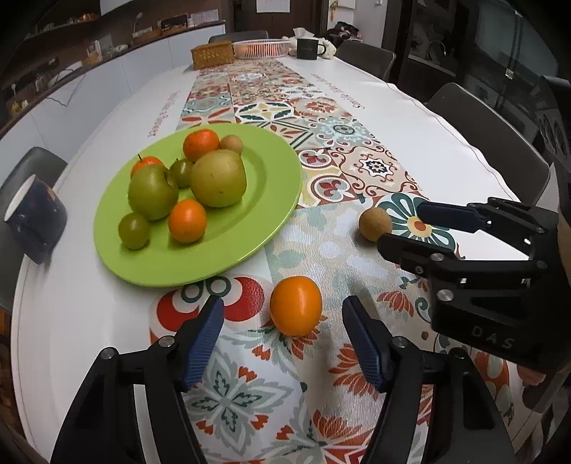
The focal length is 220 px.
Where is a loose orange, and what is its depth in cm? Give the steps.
Location: (295, 306)
Edge pixels: (269, 306), (322, 306)
Size in the image = 322 − 269 = 53 px
Physical size ≈ 3.1 cm
Distance from the camera = focal length × physical size ÷ size in the image = 220 × 3.1 ÷ 53 = 12.9 cm
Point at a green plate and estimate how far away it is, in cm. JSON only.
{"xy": [264, 200], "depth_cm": 17.9}
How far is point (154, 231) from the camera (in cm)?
17.3
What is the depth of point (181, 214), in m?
0.148
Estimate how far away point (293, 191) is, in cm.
17.6
